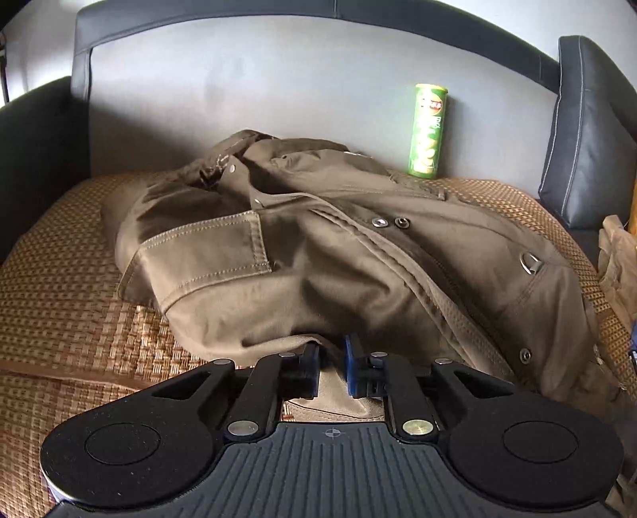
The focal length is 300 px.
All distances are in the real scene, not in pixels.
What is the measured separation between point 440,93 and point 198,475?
686mm

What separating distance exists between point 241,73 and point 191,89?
104 millimetres

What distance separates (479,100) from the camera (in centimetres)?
55.5

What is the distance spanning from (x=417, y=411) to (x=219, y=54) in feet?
2.105

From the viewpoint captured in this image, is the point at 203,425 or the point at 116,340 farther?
the point at 116,340

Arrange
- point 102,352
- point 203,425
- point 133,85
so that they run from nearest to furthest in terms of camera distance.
point 203,425 < point 102,352 < point 133,85

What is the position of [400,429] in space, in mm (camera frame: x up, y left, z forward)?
(-34, -17, 61)

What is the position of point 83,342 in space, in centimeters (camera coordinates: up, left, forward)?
(-6.8, 25.8, 23.4)

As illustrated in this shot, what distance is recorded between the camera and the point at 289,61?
0.477 meters

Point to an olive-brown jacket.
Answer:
(319, 259)

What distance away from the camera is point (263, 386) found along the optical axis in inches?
3.17

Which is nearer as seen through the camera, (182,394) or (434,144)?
(182,394)

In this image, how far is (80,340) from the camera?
23.5 cm

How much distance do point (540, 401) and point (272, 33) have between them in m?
0.651

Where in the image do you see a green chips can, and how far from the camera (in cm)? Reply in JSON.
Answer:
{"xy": [429, 130], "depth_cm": 55.6}

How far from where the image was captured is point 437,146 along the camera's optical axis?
0.576 metres

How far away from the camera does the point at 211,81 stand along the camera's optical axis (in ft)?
1.536

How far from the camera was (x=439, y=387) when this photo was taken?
83mm

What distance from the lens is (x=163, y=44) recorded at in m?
0.391
